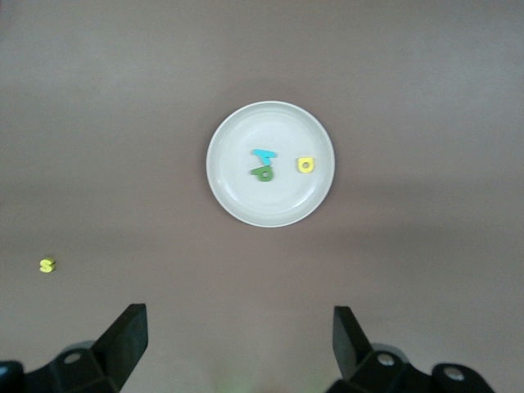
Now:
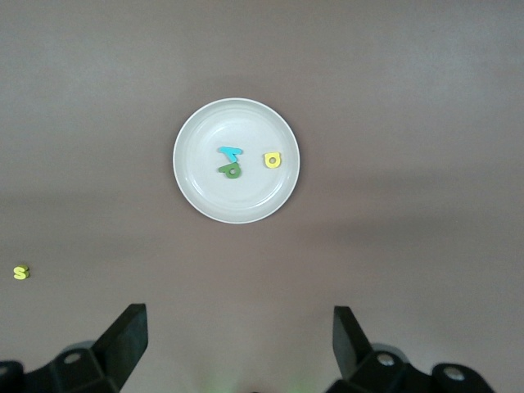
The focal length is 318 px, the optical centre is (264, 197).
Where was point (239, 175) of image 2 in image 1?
[271, 179]
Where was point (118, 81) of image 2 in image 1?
[156, 79]
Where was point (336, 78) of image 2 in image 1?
[374, 85]
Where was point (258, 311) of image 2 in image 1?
[280, 316]
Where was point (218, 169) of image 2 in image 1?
[250, 172]
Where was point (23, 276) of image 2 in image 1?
[49, 269]
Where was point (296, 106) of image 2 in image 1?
[333, 112]
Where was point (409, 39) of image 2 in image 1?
[451, 49]
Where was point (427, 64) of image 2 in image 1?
[468, 75]
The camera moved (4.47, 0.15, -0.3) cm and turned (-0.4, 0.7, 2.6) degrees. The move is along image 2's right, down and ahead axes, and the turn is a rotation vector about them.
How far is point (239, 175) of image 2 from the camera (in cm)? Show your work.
Match in image 1: (271, 179)
Lens distortion: small
Corrected for the turn = (271, 179) rotated by (0.4, -0.7, -2.6) degrees = (266, 177)
Disparity in x = 266 - 239 = 27 px
Pixels from centre = 266 - 264 = 2 px
Depth = (focal length * move right - pixels from centre * move ahead) / disparity = (318 * 4.47 - 2 * (-0.3)) / 27 = (1421.46 - (-0.6)) / 27 = 1422.06 / 27 = 52.7 cm
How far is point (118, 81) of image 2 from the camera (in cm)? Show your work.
Match in image 1: (156, 79)
Lens distortion: small
Corrected for the turn = (156, 79) rotated by (0.4, -0.7, -2.6) degrees = (146, 81)
Disparity in x = 146 - 118 = 28 px
Pixels from centre = 146 - 264 = -118 px
Depth = (focal length * move right - pixels from centre * move ahead) / disparity = (318 * 4.47 - (-118) * (-0.3)) / 28 = (1421.46 - 35.4) / 28 = 1386.06 / 28 = 49.5 cm
